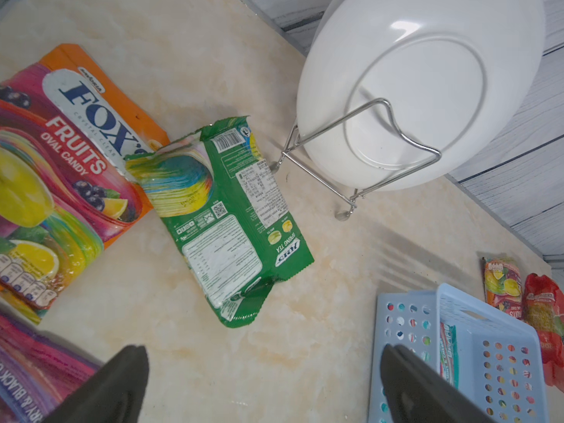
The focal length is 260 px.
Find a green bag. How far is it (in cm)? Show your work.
Position in the image: (208, 183)
Edges: (183, 137), (263, 301)
Apparent size = √((263 − 183)² + (301 − 137)²) = 182 px
Actual size ≈ 15.7 cm
Distance from the camera = focal length × actual size ÷ apparent size = 260 × 15.7 ÷ 182 = 22.4 cm
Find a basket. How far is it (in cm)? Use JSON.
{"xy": [500, 367], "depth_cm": 37.6}
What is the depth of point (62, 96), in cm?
19.0
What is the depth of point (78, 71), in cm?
20.5
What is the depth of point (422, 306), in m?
0.276
